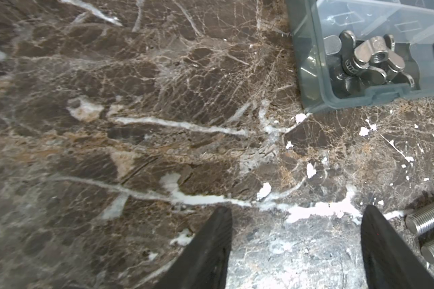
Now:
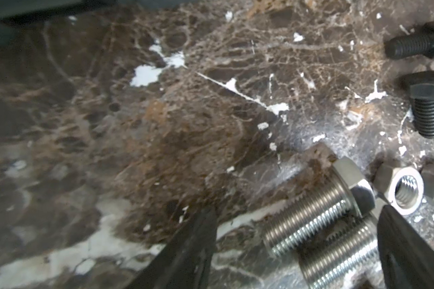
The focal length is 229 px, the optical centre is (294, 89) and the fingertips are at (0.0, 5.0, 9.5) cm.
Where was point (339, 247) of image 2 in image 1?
out of view
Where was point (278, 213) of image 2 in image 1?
[415, 212]
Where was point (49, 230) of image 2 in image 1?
[331, 191]
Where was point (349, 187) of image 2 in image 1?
out of view
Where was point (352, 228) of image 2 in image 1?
out of view
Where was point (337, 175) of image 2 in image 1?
out of view
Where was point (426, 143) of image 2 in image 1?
out of view
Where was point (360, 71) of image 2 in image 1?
out of view
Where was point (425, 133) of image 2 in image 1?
out of view
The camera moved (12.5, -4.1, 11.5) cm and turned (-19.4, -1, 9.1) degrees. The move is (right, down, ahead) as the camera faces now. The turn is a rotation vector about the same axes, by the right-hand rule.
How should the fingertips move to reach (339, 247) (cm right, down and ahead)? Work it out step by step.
Match in image 1: out of view, so can't triangulate
Estimated depth ≈ 10.6 cm
Right of the camera ≈ 2.1 cm
Down from the camera ≈ 6.8 cm
From the fingertips = (right, down, depth) − fingertips = (2.1, 6.8, 10.6) − (0.0, 5.0, 9.5) = (2.1, 1.8, 1.1) cm
Between the fingers? no
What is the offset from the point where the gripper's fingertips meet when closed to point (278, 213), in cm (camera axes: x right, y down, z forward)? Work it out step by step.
Match in image 1: (415, 212)
Lens distortion: small
Without the rotation = (415, 212) rotated by (19.4, 1, -9.1) degrees = (419, 107)
Shift in x = 419 − 278 = 141 px
Pixels from centre = 419 − 294 = 125 px
Depth = (focal length × move right − pixels from centre × move ahead) / shift = (229 × 12.5 − 125 × 11.5) / 141 = (2862.5 − 1437.5) / 141 = 1425 / 141 = 10.1 cm
Right of the camera ≈ -0.7 cm
Down from the camera ≈ 5.1 cm
From the fingertips = (right, down, depth) − fingertips = (-0.7, 5.1, 10.1) − (0.0, 5.0, 9.5) = (-0.7, 0.1, 0.6) cm
Between the fingers? yes
